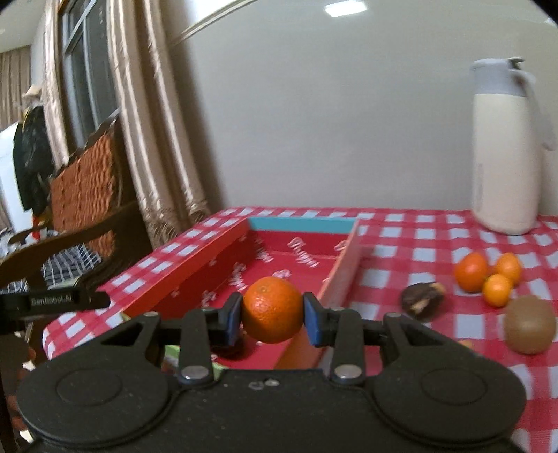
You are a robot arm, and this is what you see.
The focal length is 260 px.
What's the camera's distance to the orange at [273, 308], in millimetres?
117
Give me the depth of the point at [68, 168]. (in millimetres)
1138
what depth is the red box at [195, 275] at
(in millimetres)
300
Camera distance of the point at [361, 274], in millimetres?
302
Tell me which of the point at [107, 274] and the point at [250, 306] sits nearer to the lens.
point at [250, 306]
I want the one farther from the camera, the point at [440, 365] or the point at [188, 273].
point at [188, 273]
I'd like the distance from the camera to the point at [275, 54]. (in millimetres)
483
